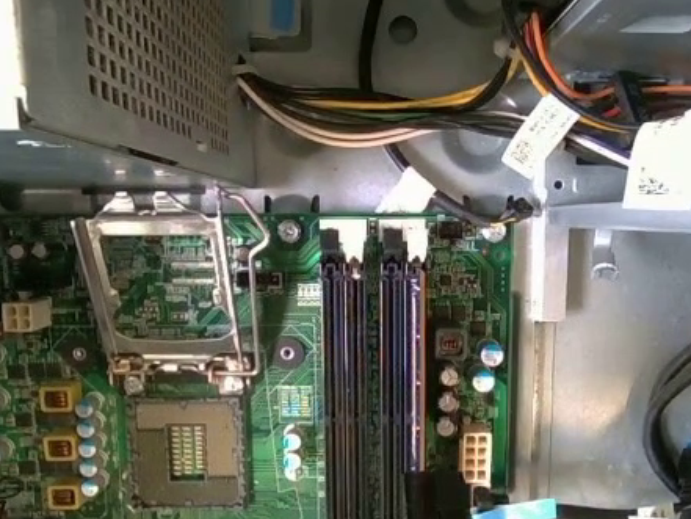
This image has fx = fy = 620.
Prompt: From the camera, how far is point (112, 259)?
Response: 222 millimeters

Prompt: distance camera point (22, 348)
Response: 226 millimeters

Prompt: Camera-to-point (437, 516) range?
Response: 128 millimeters

Prompt: I want to know how far point (416, 419) is from the camera.
Response: 205 millimeters

